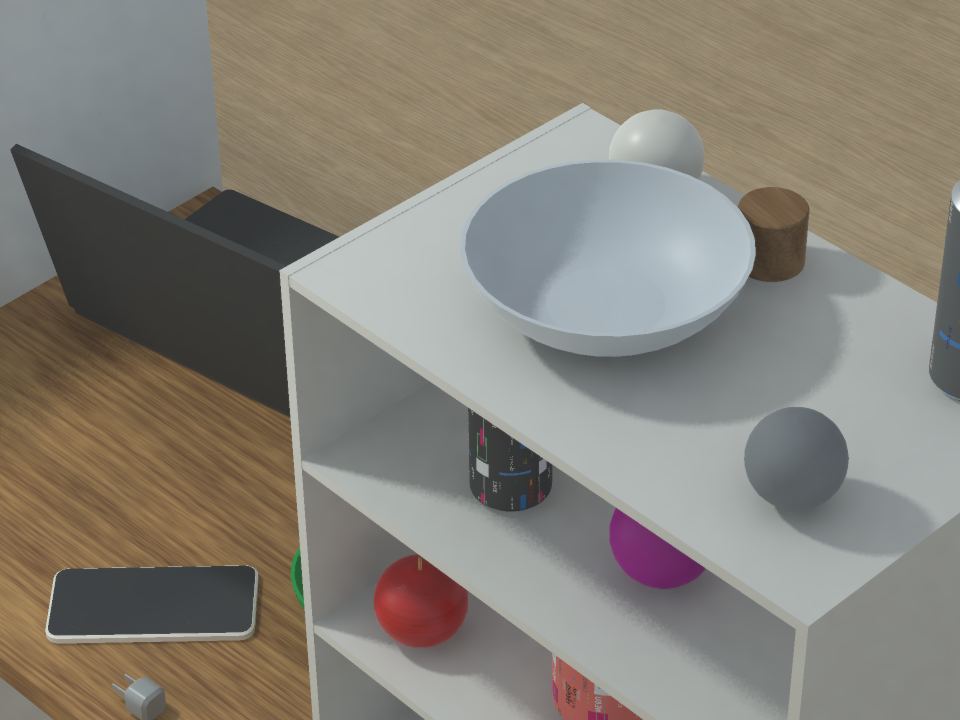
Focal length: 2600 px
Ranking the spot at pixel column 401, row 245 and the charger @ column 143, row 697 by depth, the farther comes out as the charger @ column 143, row 697.
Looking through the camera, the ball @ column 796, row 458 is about 1.4m away.
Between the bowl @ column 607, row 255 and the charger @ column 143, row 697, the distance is 0.6m.
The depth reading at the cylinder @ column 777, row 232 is 1.6m.
